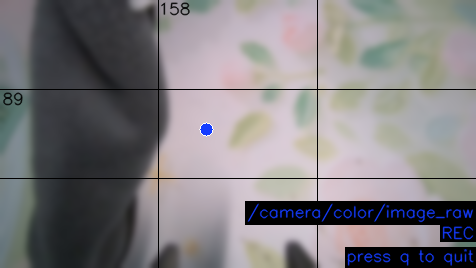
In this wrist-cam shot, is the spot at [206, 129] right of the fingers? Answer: No
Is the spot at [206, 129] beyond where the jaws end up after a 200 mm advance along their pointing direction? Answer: No
